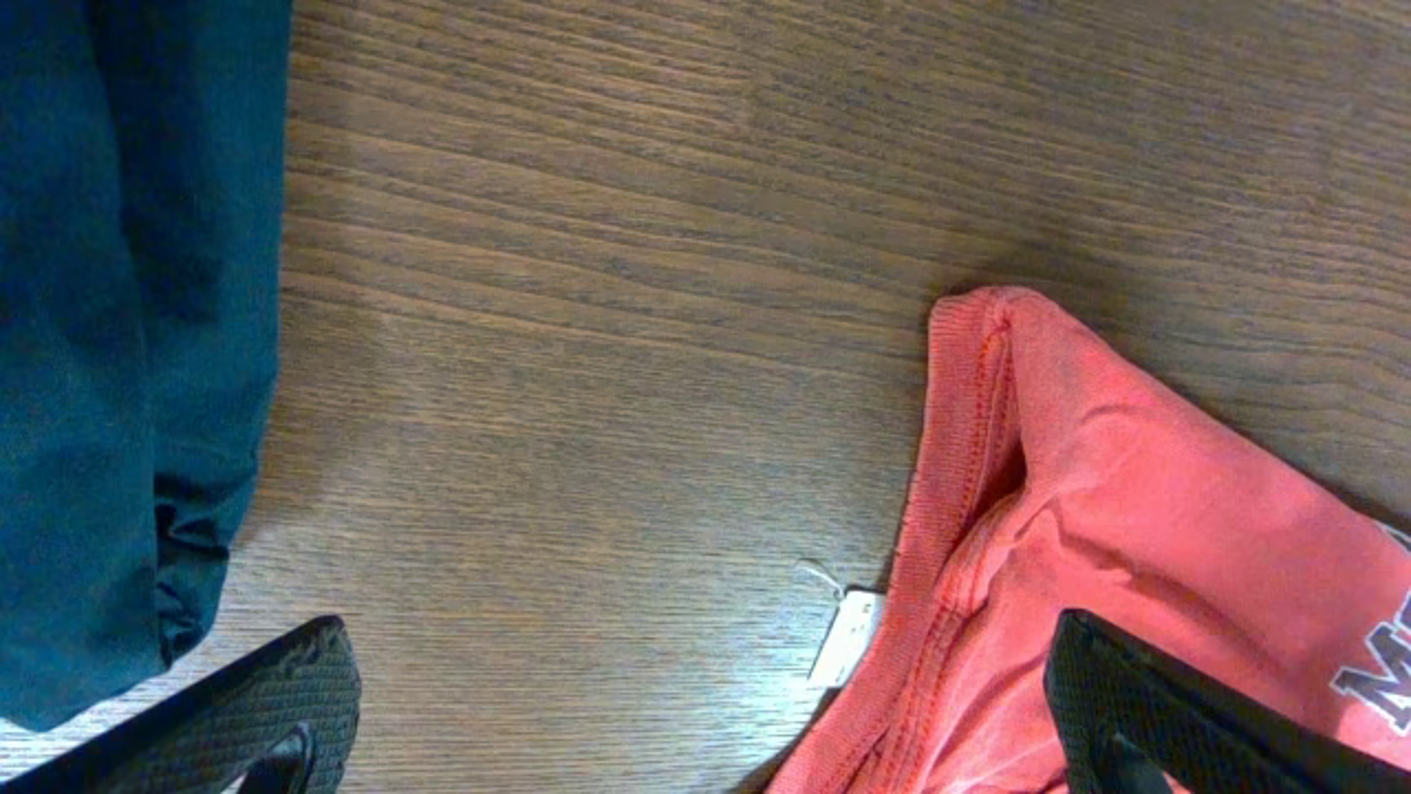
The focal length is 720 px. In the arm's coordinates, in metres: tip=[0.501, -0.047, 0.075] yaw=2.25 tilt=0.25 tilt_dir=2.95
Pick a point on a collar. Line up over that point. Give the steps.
Collar: at (953, 578)
Going straight down, the gripper lands at: (641, 441)
Gap right in the picture ~ 0.084 m
Gap up in the picture ~ -0.044 m
Picture right, in the arm's axes = (cos(yaw), sin(yaw)) = (cos(2.25), sin(2.25)) = (-0.628, 0.778)
Picture up, in the arm's axes = (-sin(yaw), cos(yaw)) = (-0.778, -0.628)
Move = gap right * picture right + gap up * picture up = 0.084 * (-0.628, 0.778) + (-0.044) * (-0.778, -0.628) = (-0.019, 0.093) m
Goal = tip + move = (0.501, -0.047) + (-0.019, 0.093) = (0.482, 0.046) m
Length of the move = sqrt((-0.019)**2 + 0.093**2) = 0.095 m
Lined up before the move (within 0.02 m)? 0.095 >= 0.02, so no
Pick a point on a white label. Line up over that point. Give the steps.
White label: at (845, 636)
Going straight down, the gripper lands at: (641, 441)
Gap right in the picture ~ 0.057 m
Gap up in the picture ~ -0.063 m
Picture right, in the arm's axes = (cos(yaw), sin(yaw)) = (cos(2.25), sin(2.25)) = (-0.628, 0.778)
Picture up, in the arm's axes = (-sin(yaw), cos(yaw)) = (-0.778, -0.628)
Move = gap right * picture right + gap up * picture up = 0.057 * (-0.628, 0.778) + (-0.063) * (-0.778, -0.628) = (0.013, 0.084) m
Goal = tip + move = (0.501, -0.047) + (0.013, 0.084) = (0.514, 0.037) m
Length of the move = sqrt(0.013**2 + 0.084**2) = 0.085 m
Lined up before the move (within 0.02 m)? 0.085 >= 0.02, so no
